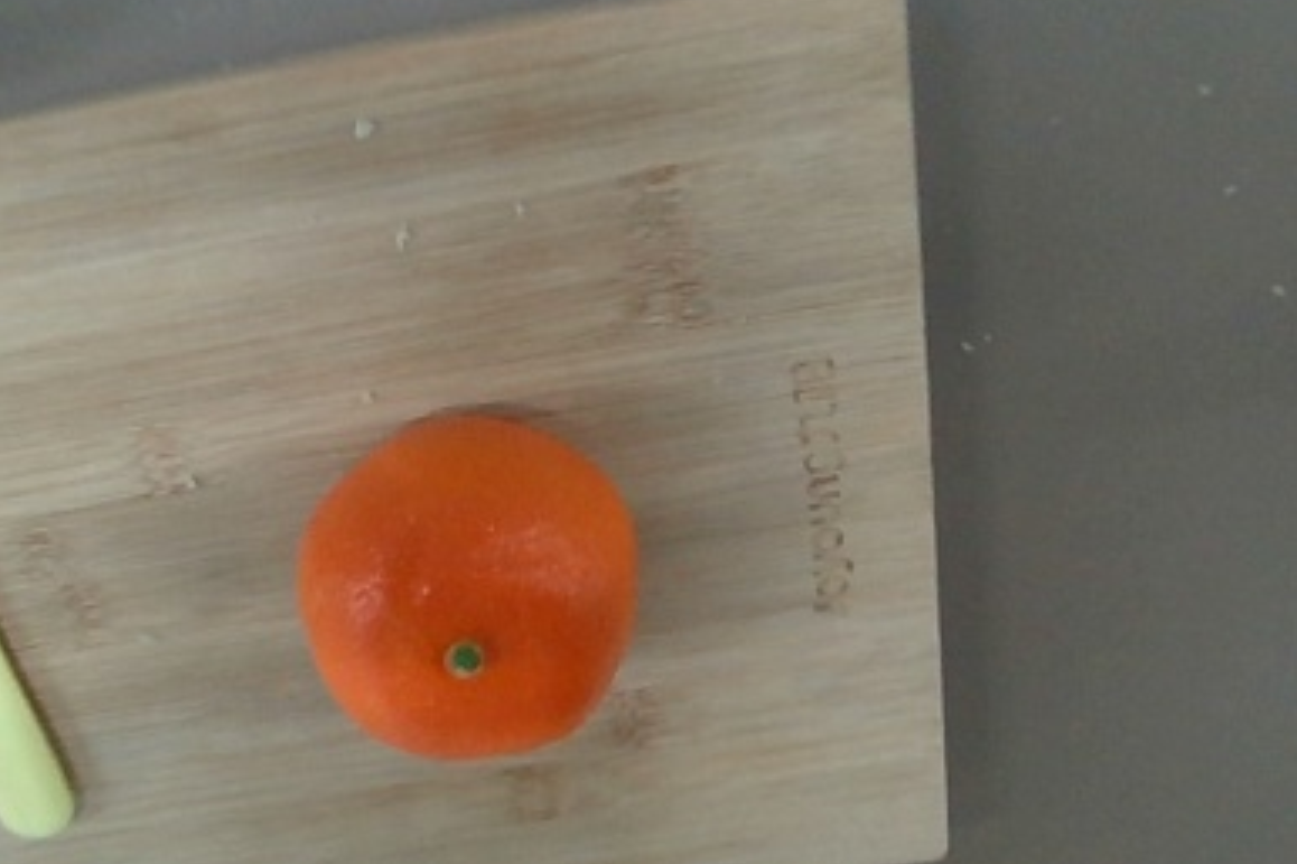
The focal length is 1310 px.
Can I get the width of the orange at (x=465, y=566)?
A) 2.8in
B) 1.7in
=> A)
